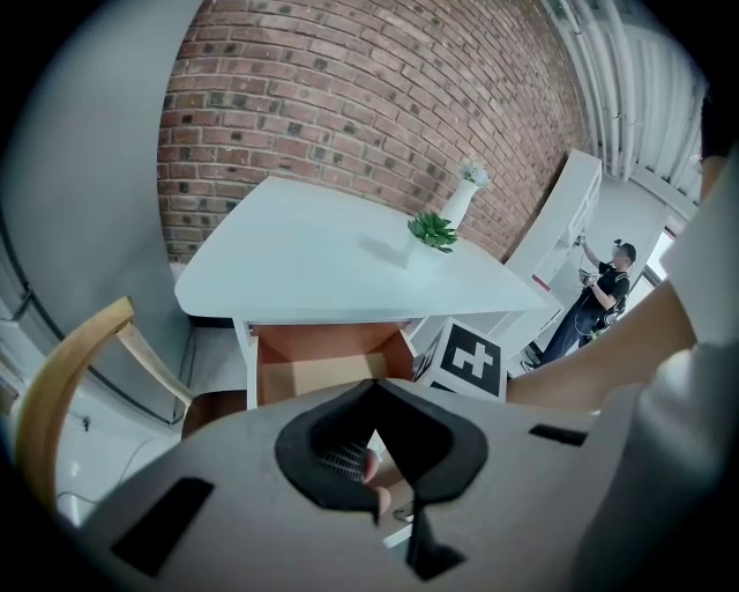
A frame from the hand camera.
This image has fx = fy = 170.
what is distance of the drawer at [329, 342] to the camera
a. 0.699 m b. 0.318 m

b

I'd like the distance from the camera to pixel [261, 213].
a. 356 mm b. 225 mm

b

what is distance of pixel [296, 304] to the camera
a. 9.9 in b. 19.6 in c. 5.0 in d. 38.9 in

c

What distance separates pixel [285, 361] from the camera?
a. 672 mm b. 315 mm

b

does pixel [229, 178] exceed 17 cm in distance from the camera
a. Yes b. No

a

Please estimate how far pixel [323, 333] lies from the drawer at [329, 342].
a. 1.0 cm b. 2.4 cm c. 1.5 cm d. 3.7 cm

d

